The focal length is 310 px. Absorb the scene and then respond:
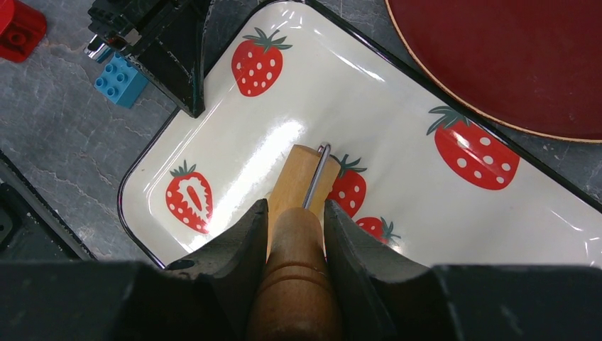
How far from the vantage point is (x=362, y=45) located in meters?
0.254

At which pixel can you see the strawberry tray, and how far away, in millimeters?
(426, 206), 247 millimeters

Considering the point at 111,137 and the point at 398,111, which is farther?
the point at 111,137

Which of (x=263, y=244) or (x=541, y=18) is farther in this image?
(x=541, y=18)

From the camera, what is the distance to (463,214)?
241 mm

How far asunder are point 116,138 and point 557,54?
39.4 cm

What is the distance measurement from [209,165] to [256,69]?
0.318 ft

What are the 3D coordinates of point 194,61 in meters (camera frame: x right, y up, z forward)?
(-0.087, 0.092, 0.254)

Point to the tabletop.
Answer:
(64, 142)

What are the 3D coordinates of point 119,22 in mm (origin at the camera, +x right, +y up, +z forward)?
(-112, 93, 189)

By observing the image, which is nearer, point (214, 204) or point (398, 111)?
point (398, 111)

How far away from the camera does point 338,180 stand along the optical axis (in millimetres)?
260

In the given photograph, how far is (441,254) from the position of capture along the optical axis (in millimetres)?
243

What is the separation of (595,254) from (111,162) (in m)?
0.421

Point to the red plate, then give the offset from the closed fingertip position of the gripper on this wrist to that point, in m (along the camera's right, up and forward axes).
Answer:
(511, 57), offset (0.168, 0.108, 0.090)

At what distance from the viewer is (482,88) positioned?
0.241 m

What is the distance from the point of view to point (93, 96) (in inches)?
12.33

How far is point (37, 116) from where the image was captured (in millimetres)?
326

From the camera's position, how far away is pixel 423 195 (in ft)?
0.812

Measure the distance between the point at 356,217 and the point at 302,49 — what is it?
0.154 m
